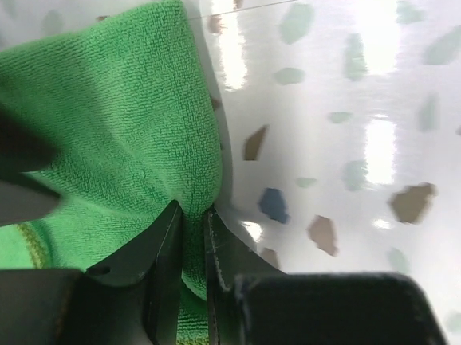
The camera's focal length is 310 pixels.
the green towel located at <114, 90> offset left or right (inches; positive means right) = -1.3
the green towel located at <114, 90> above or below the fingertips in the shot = above
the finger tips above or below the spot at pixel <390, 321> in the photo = above
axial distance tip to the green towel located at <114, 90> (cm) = 3.0
